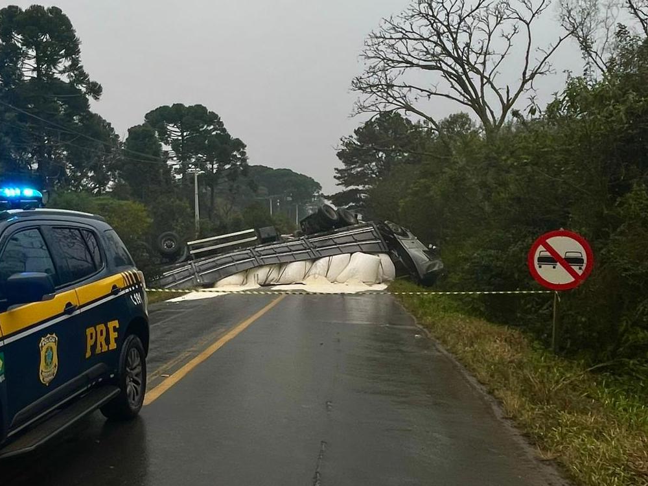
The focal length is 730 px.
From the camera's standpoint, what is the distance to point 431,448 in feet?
19.9

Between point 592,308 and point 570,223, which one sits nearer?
point 592,308

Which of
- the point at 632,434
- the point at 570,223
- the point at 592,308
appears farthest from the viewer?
the point at 570,223

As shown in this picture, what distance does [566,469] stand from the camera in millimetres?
5483

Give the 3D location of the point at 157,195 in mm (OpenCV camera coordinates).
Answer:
(-14234, -4079, 62413)

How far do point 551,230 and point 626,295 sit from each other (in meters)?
4.52

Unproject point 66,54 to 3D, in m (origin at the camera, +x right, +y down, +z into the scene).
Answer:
(-14.59, -10.70, 41.29)

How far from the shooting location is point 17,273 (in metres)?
4.84

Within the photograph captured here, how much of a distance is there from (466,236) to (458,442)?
17.8 metres

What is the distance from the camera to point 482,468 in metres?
5.55

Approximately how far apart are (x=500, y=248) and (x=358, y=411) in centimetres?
1004

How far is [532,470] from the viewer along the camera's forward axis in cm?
553

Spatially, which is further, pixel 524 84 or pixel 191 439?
pixel 524 84

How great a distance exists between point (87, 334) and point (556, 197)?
10.8 m

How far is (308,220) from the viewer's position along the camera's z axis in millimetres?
31361

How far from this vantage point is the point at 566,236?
8.99 m

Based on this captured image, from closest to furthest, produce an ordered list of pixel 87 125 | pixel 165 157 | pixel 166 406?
pixel 166 406, pixel 87 125, pixel 165 157

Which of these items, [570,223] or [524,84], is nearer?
[570,223]

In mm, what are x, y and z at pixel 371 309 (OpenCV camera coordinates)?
(1199, 1671, 18325)

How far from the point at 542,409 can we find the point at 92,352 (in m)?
4.23

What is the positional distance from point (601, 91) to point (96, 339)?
30.4ft

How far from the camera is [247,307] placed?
18.2m

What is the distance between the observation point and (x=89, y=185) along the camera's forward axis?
172 feet
